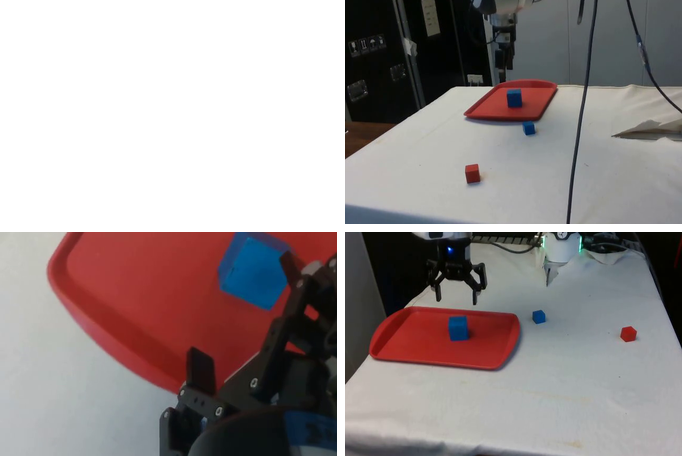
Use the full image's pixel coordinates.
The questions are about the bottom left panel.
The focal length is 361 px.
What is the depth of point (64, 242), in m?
0.33
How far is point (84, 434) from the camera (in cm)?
48.5
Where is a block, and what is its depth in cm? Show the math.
Location: (253, 266)
Opposite edges: (240, 298), (271, 237)
Size in the image = √((271 - 240)² + (298 - 237)²) = 68 px
True size ≈ 5.7 cm
Distance = focal length × true size / size in the image = 361 × 5.7 / 68 = 30.3 cm
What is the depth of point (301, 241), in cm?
32.7
